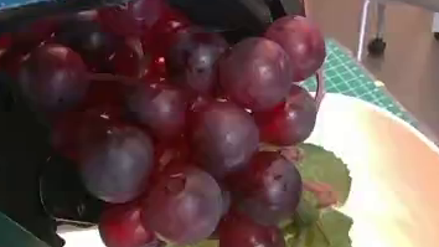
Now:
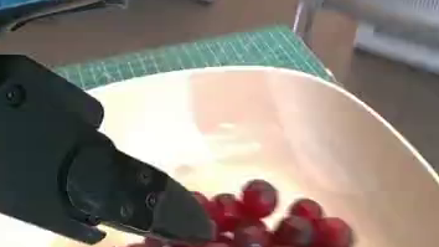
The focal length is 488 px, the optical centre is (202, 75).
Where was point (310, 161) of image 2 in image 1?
[363, 189]
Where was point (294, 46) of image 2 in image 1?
[345, 62]
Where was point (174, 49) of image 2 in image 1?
hidden
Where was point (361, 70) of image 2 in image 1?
out of view
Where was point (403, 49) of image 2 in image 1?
out of view
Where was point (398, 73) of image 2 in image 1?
out of view
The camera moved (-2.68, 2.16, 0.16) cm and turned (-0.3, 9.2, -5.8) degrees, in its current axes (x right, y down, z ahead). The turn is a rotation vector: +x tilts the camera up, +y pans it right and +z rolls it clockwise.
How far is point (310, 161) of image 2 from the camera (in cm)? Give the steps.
In image 1: (363, 189)
Lens distortion: small
With the camera's turn undone = (363, 189) rotated by (0.3, -9.2, 5.8) degrees = (268, 193)
Shift in x = 268 - 310 = -42 px
Pixels from centre = 268 - 202 = 66 px
Depth = (focal length · move right - pixels from centre · move ahead) / shift = (488 · (-2.68) - 66 · 0.16) / (-42) = (-1307.84 - 10.56) / (-42) = -1318.4 / (-42) = 31.4 cm
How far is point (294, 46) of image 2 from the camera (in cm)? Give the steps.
In image 1: (345, 62)
Lens distortion: small
With the camera's turn undone = (345, 62) rotated by (0.3, -9.2, 5.8) degrees = (264, 70)
Shift in x = 264 - 294 = -30 px
Pixels from centre = 264 - 202 = 62 px
Depth = (focal length · move right - pixels from centre · move ahead) / shift = (488 · (-2.68) - 62 · 0.16) / (-30) = (-1307.84 - 9.92) / (-30) = -1317.76 / (-30) = 43.9 cm
